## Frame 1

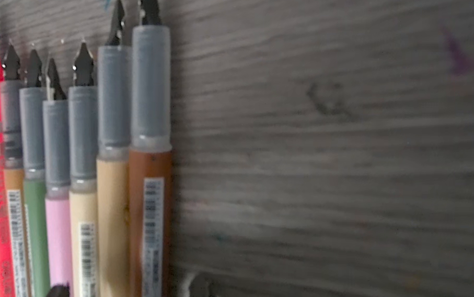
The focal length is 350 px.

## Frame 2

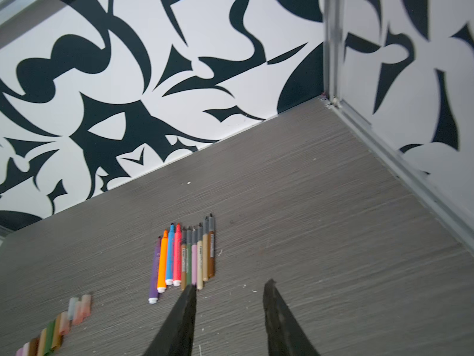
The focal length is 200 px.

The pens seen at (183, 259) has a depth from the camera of 0.379 metres.
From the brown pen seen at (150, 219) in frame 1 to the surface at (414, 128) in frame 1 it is 0.063 metres.
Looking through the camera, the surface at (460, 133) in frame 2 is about 0.290 metres away.
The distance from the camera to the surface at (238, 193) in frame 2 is 0.444 metres.
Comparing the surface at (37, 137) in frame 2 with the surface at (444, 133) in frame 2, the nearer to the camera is the surface at (444, 133) in frame 2.
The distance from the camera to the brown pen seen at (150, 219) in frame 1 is 0.098 metres.
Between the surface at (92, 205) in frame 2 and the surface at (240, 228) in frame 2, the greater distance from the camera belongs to the surface at (92, 205) in frame 2.
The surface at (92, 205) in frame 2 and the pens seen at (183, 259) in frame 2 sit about 0.430 metres from each other.
